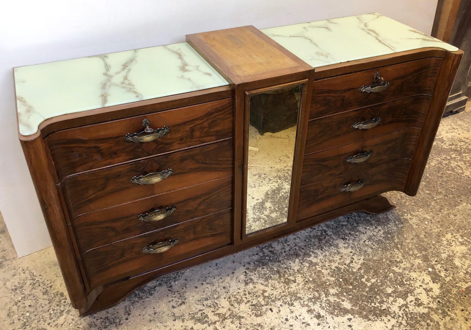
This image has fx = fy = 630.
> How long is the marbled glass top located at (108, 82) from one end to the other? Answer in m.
~0.67 meters.
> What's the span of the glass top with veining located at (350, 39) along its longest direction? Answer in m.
~0.75 meters.
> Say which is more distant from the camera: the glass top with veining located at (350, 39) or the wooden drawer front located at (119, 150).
The glass top with veining.
